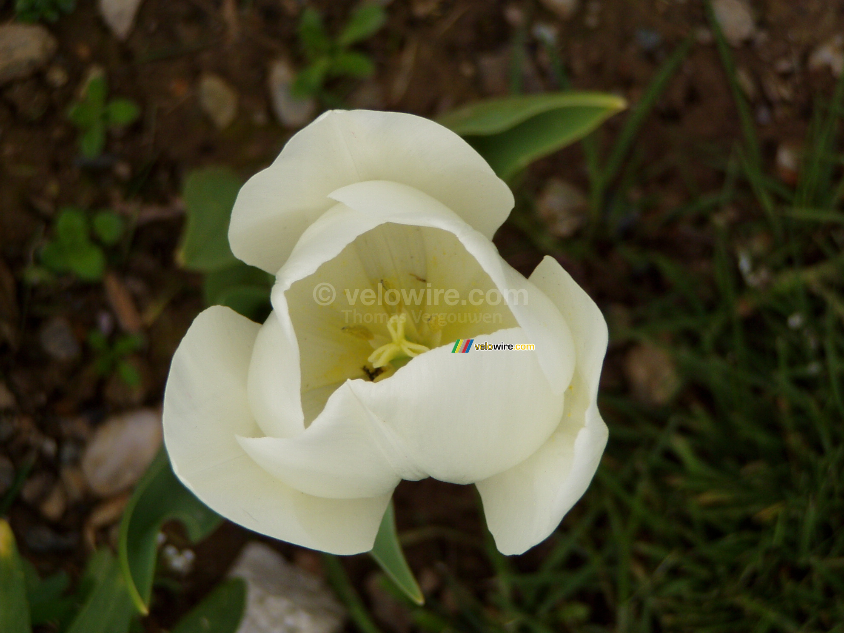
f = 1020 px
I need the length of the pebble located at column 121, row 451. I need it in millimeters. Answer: 27
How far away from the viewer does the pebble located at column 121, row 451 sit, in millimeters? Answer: 273
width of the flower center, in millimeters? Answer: 12
